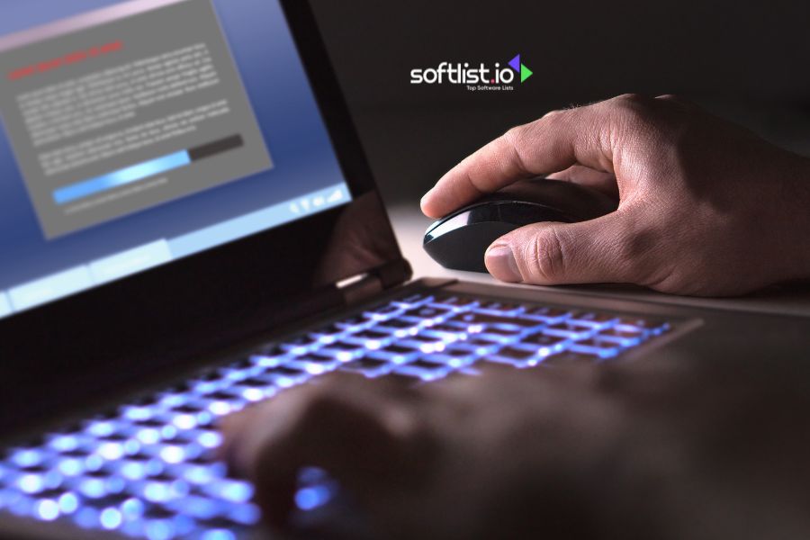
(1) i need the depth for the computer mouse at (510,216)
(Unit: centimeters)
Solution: In this image, the depth of the computer mouse at (510,216) is roughly 62.8 cm.
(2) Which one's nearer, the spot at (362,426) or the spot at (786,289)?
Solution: Between the spot at (362,426) and the spot at (786,289), the one that comes first in depth is the spot at (362,426).
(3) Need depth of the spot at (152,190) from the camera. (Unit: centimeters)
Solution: Measured from the camera, the spot at (152,190) is 54.1 cm away.
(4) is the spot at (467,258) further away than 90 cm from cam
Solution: No
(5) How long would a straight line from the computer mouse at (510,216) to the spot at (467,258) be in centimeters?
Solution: The segment joining the computer mouse at (510,216) and the spot at (467,258) has a length of 4.0 cm.
